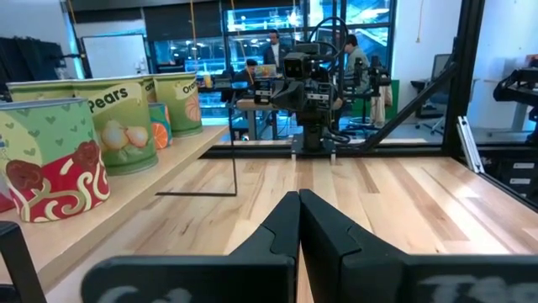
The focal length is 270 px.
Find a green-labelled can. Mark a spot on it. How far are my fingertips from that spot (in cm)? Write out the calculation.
Where the fingertips would meet: pixel (297, 202), depth ≈ 11.0 cm
Green-labelled can: pixel (116, 96), depth ≈ 26.5 cm
Ahead = object depth − fingertip depth = 26.5 − 11.0 = 15.5 cm
Right of the fingertips ≈ -16.2 cm
Down from the fingertips ≈ -7.6 cm
Distance = √(ahead² + right² + down²) = √(15.5² + (-16.2)² + (-7.6)²) = 23.7 cm
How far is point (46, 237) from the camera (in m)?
0.180
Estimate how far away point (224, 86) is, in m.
3.938
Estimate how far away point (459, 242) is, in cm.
38.6
